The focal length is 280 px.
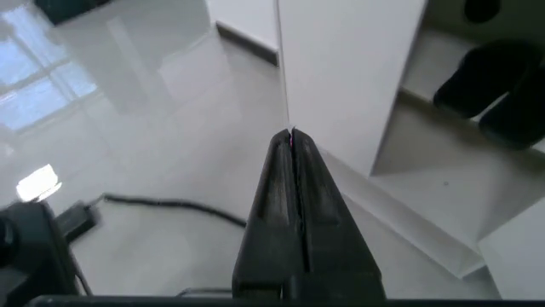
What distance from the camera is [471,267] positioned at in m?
0.522

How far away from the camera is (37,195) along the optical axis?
2.525 feet

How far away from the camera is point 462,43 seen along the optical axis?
0.467 meters

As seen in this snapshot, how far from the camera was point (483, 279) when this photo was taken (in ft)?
1.781

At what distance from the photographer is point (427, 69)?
46.2 centimetres

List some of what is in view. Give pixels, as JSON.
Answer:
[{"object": "thin cable", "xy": [170, 205]}]

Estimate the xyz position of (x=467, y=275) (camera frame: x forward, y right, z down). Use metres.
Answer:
(0.544, 0.386, 0.243)

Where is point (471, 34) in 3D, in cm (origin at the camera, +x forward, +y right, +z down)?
(45.8, 33.1, -19.5)

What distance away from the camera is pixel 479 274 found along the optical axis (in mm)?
548

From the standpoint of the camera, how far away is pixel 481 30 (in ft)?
1.459

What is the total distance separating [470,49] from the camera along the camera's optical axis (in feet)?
1.492
